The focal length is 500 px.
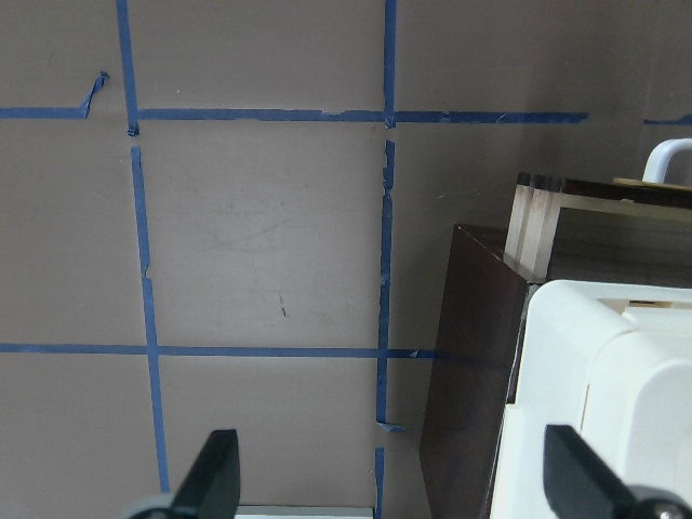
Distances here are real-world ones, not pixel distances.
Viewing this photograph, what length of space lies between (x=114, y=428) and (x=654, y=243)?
1.788 ft

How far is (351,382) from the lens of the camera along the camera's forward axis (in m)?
0.53

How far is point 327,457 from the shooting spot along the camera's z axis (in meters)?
0.55

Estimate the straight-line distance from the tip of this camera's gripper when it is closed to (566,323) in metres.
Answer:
0.13

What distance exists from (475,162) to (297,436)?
1.114ft

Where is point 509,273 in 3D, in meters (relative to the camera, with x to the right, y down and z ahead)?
(0.100, 0.007, 0.312)

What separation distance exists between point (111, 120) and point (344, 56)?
222 mm

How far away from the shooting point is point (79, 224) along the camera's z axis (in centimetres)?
48.9

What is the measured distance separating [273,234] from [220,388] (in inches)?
7.00

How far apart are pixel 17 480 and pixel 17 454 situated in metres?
0.03

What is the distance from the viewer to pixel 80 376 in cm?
52.8

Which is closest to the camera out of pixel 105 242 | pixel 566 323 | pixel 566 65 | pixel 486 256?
pixel 566 323

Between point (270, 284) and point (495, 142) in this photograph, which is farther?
point (270, 284)

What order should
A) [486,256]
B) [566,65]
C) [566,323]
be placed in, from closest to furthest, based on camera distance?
[566,323], [486,256], [566,65]

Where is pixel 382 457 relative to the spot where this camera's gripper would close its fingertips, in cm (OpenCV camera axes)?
(2.4, 15.8, 38.9)

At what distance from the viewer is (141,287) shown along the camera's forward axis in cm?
50.4

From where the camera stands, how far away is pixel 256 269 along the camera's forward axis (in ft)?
1.64

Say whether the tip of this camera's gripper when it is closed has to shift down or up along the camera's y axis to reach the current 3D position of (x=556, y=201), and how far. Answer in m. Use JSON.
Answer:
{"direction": "up", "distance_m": 0.095}

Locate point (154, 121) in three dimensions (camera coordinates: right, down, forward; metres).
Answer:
(-0.180, -0.129, 0.464)

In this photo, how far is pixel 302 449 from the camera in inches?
21.54

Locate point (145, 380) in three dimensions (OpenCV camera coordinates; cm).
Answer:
(-21.5, 12.5, 52.9)

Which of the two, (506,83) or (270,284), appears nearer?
(506,83)

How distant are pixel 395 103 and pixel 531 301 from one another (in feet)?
0.83

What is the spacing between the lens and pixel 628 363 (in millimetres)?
199

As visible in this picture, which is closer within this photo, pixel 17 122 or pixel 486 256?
pixel 486 256

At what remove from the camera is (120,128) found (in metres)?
0.47

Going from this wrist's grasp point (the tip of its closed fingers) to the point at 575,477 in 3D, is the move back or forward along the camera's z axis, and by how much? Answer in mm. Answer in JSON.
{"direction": "back", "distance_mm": 36}
